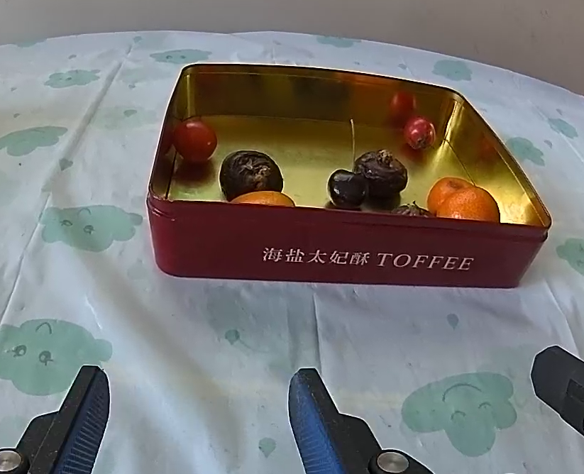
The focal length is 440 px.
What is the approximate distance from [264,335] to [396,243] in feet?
0.270

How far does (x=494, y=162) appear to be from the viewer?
0.300 meters

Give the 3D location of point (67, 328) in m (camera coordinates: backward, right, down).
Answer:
(-0.195, -0.112, 0.046)

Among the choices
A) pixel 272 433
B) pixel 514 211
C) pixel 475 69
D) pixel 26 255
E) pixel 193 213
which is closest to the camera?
pixel 272 433

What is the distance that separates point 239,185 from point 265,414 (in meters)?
0.131

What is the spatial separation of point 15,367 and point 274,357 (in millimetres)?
128

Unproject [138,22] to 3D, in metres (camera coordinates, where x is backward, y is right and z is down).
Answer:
(-0.603, -0.226, -0.347)

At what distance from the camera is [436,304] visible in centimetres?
24.2

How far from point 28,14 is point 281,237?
65.9 cm

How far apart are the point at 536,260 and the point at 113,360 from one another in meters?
0.284

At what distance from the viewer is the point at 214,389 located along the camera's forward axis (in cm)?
18.7

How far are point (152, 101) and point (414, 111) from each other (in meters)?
0.235

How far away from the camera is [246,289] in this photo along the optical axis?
0.231 meters

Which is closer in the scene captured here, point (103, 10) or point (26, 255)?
point (26, 255)

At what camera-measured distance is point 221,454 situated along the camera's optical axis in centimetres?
16.5

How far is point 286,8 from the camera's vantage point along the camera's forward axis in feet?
2.016

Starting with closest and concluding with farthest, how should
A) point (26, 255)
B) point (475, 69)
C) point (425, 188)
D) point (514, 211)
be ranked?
point (26, 255)
point (514, 211)
point (425, 188)
point (475, 69)

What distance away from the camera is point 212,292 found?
227 millimetres

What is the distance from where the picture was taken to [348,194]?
27.5 cm

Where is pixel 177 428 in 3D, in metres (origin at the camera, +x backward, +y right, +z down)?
(-0.170, -0.047, 0.082)

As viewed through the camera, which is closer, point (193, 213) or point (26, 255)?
point (193, 213)

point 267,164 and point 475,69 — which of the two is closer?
point 267,164

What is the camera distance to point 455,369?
0.697ft
